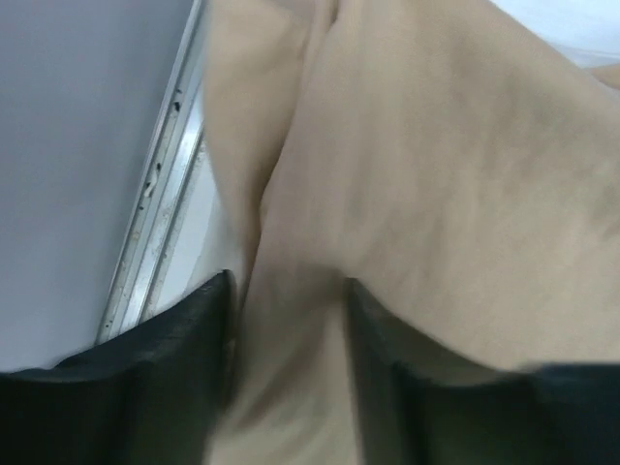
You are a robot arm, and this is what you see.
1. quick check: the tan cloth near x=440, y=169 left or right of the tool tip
right
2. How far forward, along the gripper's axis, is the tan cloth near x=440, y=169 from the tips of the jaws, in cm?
6.1
